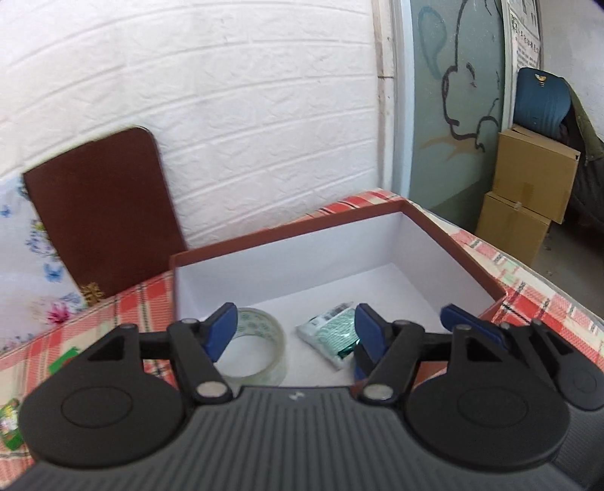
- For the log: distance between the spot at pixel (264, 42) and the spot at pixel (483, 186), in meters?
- It comes to 1.13 m.
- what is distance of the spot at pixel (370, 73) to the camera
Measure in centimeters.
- I'd say 49 cm.
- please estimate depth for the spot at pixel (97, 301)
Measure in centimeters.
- Approximately 36 cm.
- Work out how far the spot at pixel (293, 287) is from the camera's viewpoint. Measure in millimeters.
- It's roughly 339 mm from the lens.
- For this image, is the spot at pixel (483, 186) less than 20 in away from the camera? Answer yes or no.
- no
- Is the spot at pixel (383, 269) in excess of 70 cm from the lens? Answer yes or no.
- no
